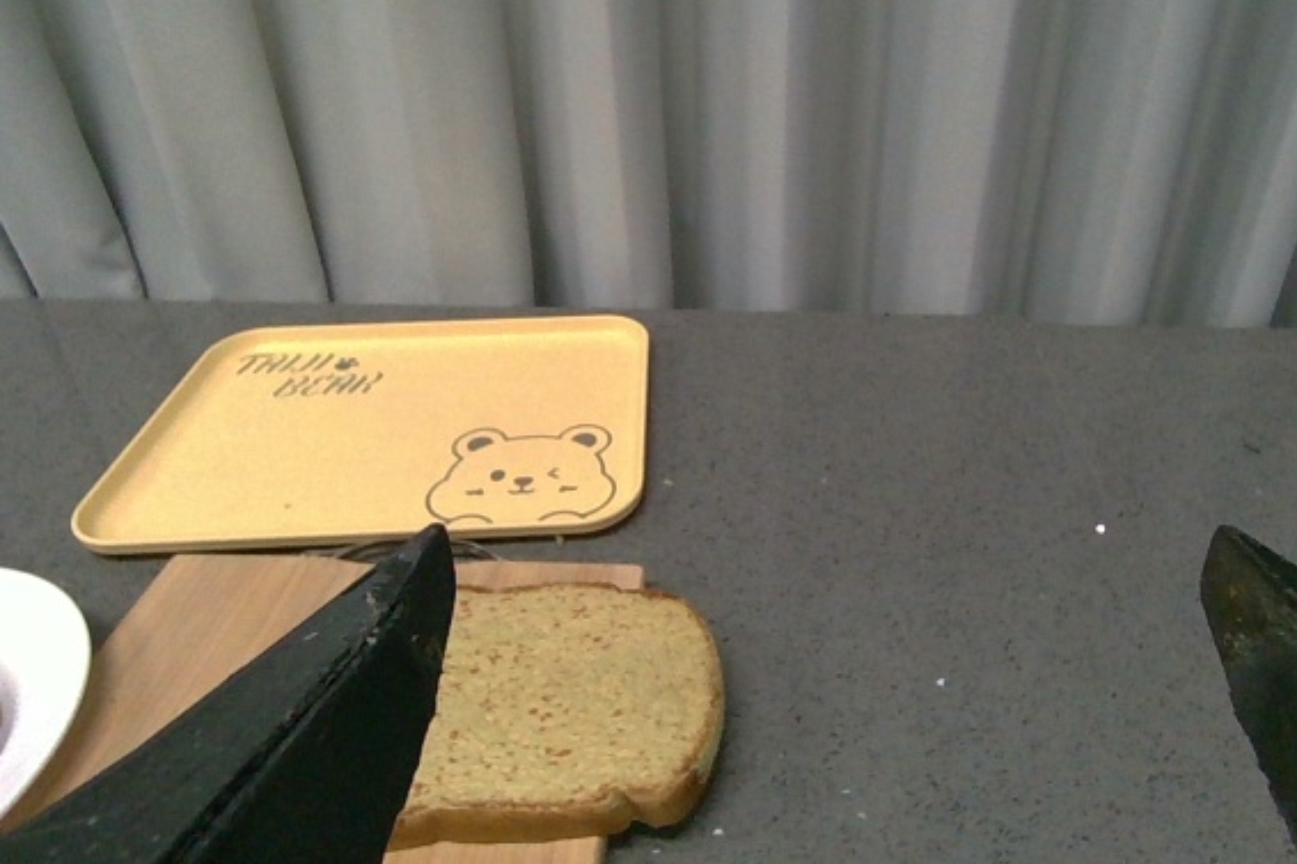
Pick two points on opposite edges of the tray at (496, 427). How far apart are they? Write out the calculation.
Actual span ≈ 31.4 cm
Edges: (130, 443), (645, 422)
Span in the image = √((645 - 130)² + (443 - 422)²) = 515 px
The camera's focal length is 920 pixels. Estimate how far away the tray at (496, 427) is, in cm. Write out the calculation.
Distance = focal length · actual span / span in the image = 920 · 31.4 / 515 = 56.1 cm
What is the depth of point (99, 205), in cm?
70.4
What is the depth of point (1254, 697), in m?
0.090
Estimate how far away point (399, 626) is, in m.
0.085
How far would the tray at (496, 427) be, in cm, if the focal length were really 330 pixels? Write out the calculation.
Distance = focal length · actual span / span in the image = 330 · 31.4 / 515 = 20.1 cm
